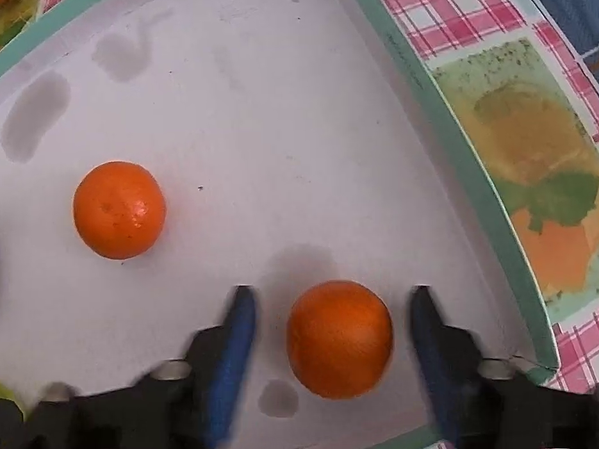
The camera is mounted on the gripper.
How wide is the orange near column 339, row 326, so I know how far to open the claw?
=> 1.3 in
